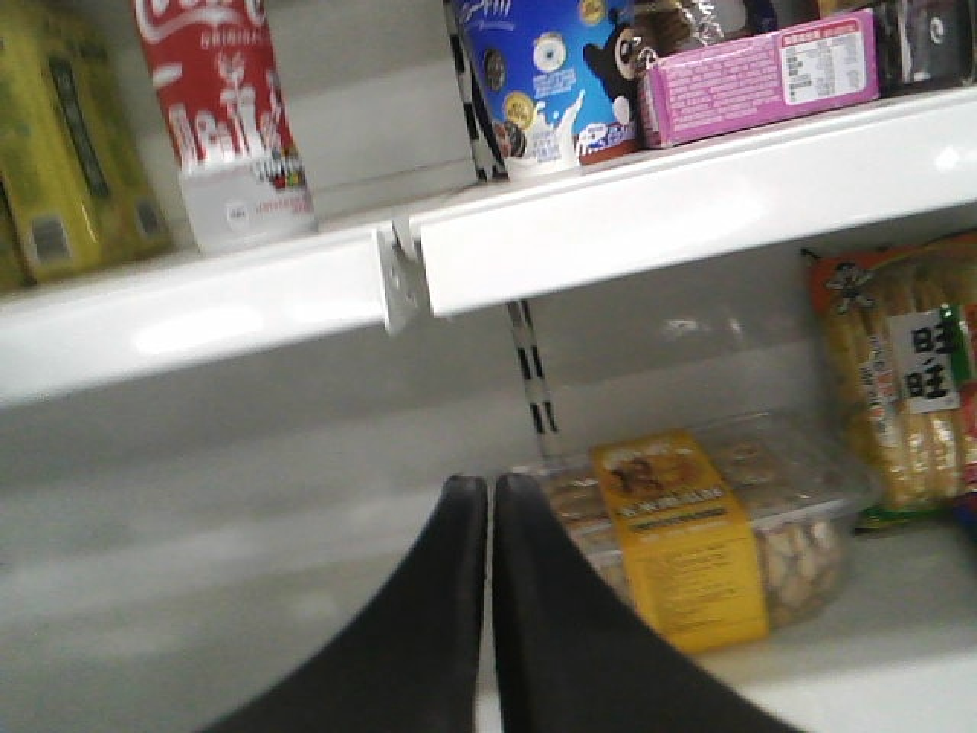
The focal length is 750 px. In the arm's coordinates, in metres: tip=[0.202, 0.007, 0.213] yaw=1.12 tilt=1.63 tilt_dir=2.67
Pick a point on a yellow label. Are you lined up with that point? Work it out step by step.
Yellow label: at (687, 535)
Spot straight below the gripper: below the image
Gap right in the image ≈ 0.070 m
Gap up in the image ≈ 0.264 m
Image right, in the arm's axes = (cos(yaw), sin(yaw)) = (cos(1.12), sin(1.12)) = (0.436, 0.900)
Image up, in the arm's axes = (-sin(yaw), cos(yaw)) = (-0.900, 0.436)
Move = gap right * image right + gap up * image up = 0.070 * (0.436, 0.900) + 0.264 * (-0.900, 0.436) = (-0.207, 0.178) m
New position = tip + move = (0.202, 0.007) + (-0.207, 0.178) = (-0.005, 0.185) m
Length of the move = sqrt((-0.207)^2 + 0.178^2) = 0.273 m
Lined up (within 0.02 m)? 0.273 >= 0.02, so no
